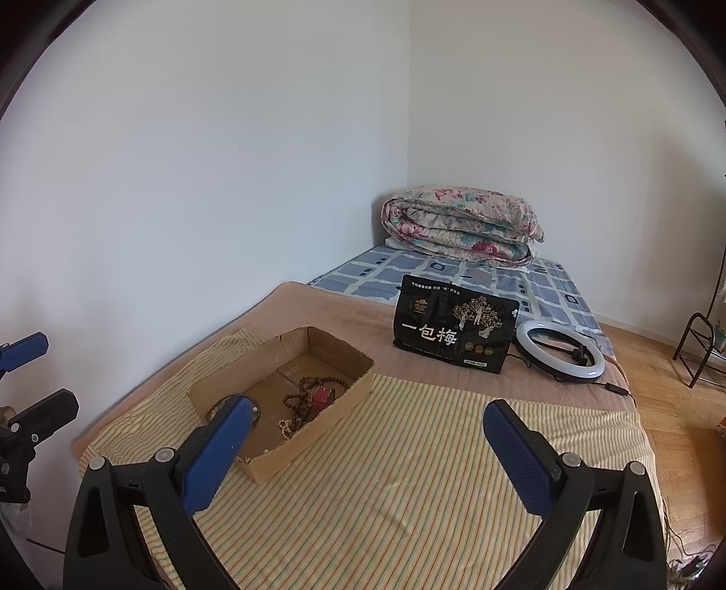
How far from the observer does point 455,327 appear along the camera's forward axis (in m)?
0.515

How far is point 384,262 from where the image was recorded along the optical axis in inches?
44.11

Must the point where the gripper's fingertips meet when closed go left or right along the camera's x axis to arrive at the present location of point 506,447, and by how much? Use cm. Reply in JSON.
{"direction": "right", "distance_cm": 5.1}

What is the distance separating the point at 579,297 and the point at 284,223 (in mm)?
1160

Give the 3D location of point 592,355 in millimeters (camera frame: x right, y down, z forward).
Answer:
(556, 96, 510)

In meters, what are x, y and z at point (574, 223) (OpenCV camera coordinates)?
(1.225, -0.540, 1.229)

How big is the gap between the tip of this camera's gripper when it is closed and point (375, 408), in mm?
316

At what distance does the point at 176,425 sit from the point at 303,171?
73.8 cm

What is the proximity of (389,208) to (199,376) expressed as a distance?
1.039m

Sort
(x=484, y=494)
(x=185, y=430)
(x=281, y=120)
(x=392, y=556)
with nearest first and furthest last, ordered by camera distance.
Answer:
(x=392, y=556)
(x=484, y=494)
(x=185, y=430)
(x=281, y=120)

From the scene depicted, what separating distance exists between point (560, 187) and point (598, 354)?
1212 millimetres

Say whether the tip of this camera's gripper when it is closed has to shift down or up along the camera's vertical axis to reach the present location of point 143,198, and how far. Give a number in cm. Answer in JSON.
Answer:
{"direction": "up", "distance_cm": 25.1}

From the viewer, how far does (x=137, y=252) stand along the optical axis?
377 millimetres

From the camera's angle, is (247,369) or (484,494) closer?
(484,494)

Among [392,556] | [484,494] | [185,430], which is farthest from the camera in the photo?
[185,430]

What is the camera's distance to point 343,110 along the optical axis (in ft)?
2.645

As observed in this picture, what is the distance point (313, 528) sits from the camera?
0.249m

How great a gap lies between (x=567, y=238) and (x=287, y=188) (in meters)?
1.533

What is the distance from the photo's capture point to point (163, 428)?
341 millimetres

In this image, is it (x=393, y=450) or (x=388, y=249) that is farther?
(x=388, y=249)

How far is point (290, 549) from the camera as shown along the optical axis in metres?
0.221

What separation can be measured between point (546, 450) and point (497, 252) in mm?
1208

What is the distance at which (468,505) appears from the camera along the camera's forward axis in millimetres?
271

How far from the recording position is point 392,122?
3.879ft

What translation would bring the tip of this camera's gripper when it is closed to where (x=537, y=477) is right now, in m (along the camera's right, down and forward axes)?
(0.051, 0.012, -0.067)

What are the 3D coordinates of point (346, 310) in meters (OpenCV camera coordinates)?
(-0.045, -0.014, 0.705)
